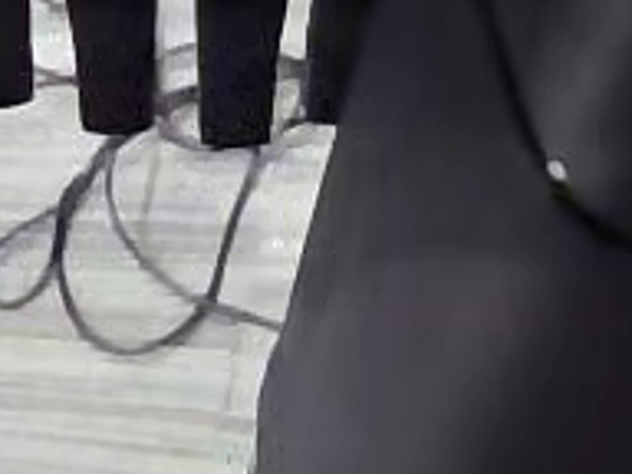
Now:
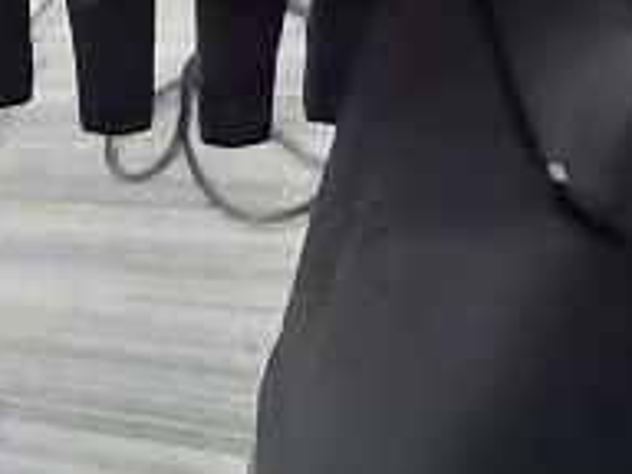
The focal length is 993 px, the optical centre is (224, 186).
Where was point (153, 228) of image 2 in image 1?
[20, 361]
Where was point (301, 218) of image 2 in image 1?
[166, 352]
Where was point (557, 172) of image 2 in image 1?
on the gripper
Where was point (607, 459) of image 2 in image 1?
on the gripper
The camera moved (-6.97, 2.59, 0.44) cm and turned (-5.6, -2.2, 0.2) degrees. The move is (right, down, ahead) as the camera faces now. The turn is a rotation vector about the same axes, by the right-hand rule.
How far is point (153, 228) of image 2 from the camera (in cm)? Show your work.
Match in image 1: (20, 361)
Lens distortion: small
Corrected for the turn = (20, 361) rotated by (5.6, 2.2, -0.2) degrees = (62, 262)
Shift in x = 62 − 153 = -91 px
Pixels from centre = 62 − 224 = -162 px
Depth = (focal length × move right − pixels from centre × move ahead) / shift = (993 × (-6.97) − (-162) × 0.44) / (-91) = (-6921.21 − (-71.28)) / (-91) = -6849.93 / (-91) = 75.3 cm
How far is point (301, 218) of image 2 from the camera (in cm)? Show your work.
Match in image 1: (166, 352)
Lens distortion: small
Corrected for the turn = (166, 352) rotated by (5.6, 2.2, -0.2) degrees = (205, 253)
Shift in x = 205 − 301 = -96 px
Pixels from centre = 205 − 224 = -19 px
Depth = (focal length × move right − pixels from centre × move ahead) / shift = (993 × (-6.97) − (-19) × 0.44) / (-96) = (-6921.21 − (-8.36)) / (-96) = -6912.85 / (-96) = 72.0 cm
